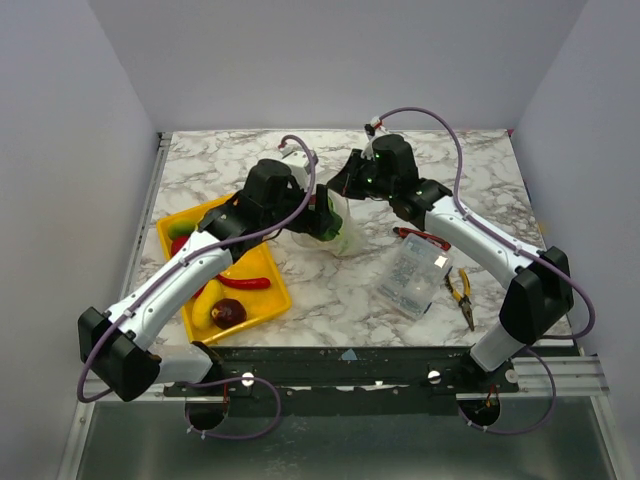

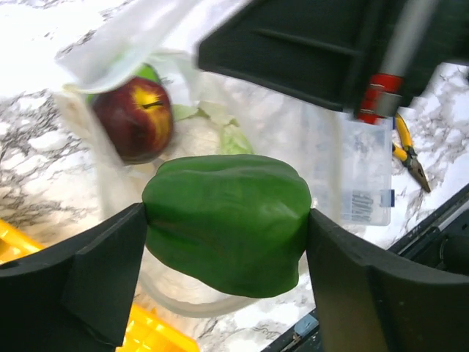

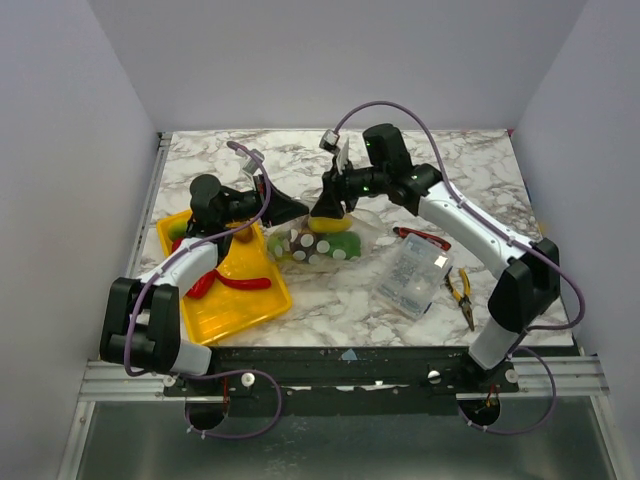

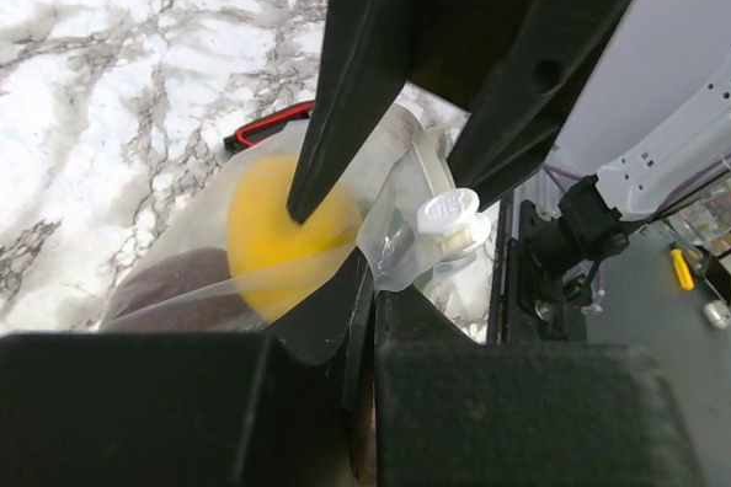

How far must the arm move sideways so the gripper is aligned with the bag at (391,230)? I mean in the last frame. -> Measured sideways from the fingers, the position of the bag at (391,230) is 5 mm right.
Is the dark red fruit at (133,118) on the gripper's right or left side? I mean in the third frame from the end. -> Compared with the jaws, the dark red fruit at (133,118) is off to the left.
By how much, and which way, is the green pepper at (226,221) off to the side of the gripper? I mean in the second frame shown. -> Measured left/right from the fingertips, the green pepper at (226,221) sits 2 mm right.
